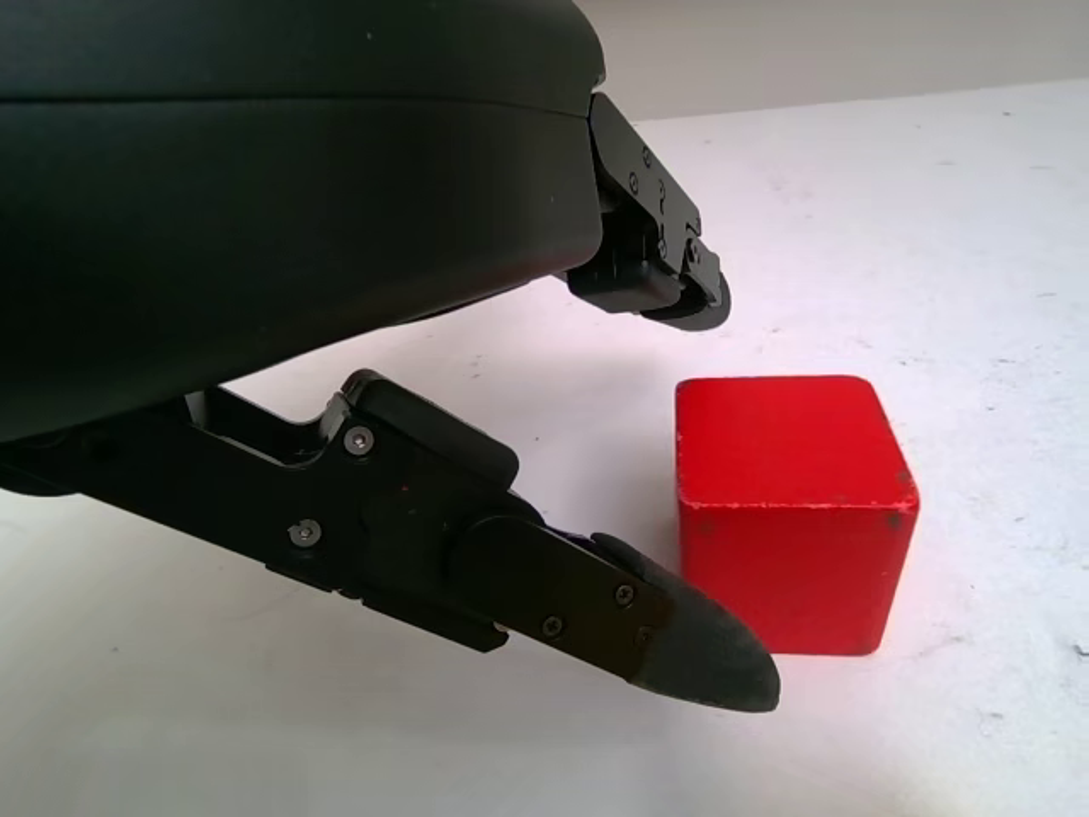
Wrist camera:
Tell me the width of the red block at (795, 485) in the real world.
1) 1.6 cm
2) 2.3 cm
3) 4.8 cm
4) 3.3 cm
3
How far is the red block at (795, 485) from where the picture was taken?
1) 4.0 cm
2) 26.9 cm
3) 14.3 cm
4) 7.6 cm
3
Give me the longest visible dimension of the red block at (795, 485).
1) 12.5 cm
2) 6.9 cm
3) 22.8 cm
2
